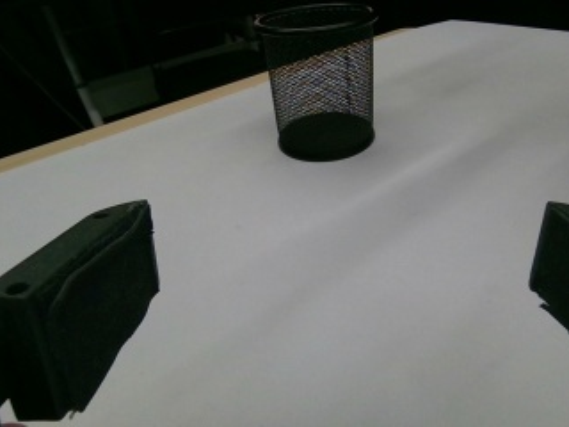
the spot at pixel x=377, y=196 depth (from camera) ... 10.3 inches.
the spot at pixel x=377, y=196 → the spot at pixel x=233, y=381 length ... 6.0 inches.
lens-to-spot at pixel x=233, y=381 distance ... 6.7 inches.
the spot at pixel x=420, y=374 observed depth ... 6.2 inches.
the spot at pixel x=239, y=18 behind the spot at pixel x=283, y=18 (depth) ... 48.3 inches.
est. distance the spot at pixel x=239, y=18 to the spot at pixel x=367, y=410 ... 63.9 inches.
